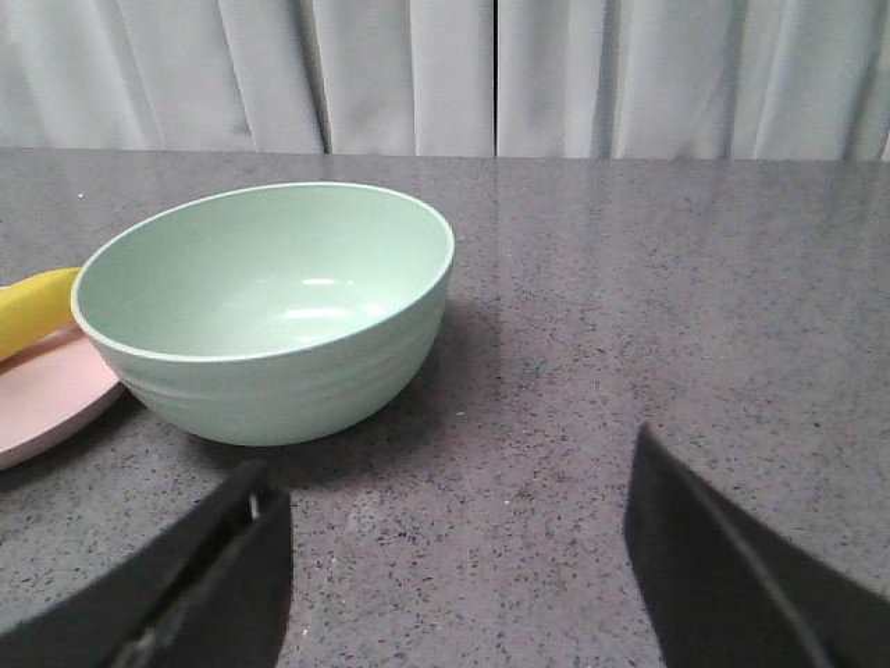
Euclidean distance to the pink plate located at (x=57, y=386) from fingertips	40.3 centimeters
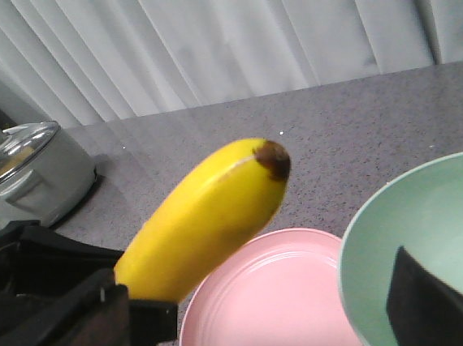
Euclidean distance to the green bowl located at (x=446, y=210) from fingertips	27.4 centimeters
